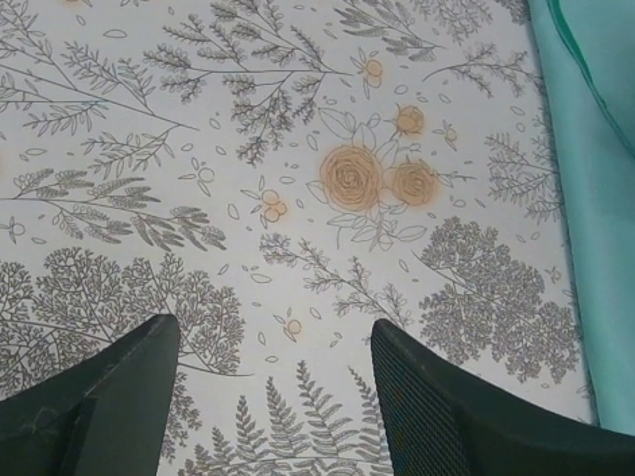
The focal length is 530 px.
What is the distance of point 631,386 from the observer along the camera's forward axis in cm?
34.2

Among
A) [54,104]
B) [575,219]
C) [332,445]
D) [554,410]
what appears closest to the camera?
[54,104]

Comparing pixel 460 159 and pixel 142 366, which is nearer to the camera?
pixel 142 366

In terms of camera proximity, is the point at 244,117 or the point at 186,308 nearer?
the point at 186,308

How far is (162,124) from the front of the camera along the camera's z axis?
0.28m

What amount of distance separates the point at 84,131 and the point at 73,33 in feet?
0.17

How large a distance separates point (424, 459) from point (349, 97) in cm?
25.7

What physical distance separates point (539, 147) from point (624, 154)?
7.0cm

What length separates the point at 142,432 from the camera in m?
0.11

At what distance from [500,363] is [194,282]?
19.3cm

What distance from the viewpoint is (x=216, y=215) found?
28.0 cm

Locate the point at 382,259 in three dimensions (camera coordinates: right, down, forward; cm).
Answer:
(3.7, 1.3, 31.1)

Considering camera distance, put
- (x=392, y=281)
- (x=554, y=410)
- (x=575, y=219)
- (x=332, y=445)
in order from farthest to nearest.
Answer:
(x=575, y=219) > (x=554, y=410) > (x=392, y=281) > (x=332, y=445)

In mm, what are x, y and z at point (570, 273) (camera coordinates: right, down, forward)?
(167, 24, 360)

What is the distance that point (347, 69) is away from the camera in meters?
0.32

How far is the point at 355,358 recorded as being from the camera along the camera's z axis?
29.6 cm

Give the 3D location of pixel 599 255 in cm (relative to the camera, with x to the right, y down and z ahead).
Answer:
(18.3, 1.2, 35.8)

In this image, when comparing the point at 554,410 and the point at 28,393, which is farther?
the point at 554,410

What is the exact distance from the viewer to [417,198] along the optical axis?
326 mm

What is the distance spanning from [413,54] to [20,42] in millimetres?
225

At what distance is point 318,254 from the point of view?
0.30 meters

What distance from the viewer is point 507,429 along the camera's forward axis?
0.240ft

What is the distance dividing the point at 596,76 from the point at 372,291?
0.23 metres
